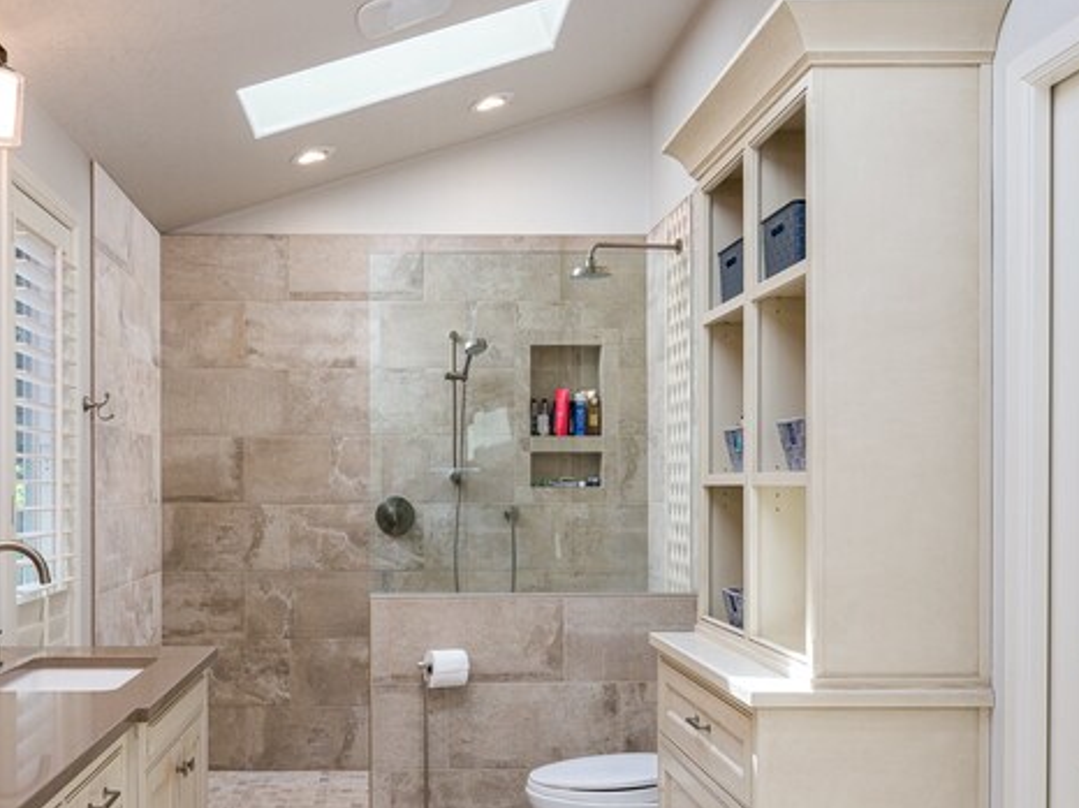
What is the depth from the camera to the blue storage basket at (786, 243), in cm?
216.2
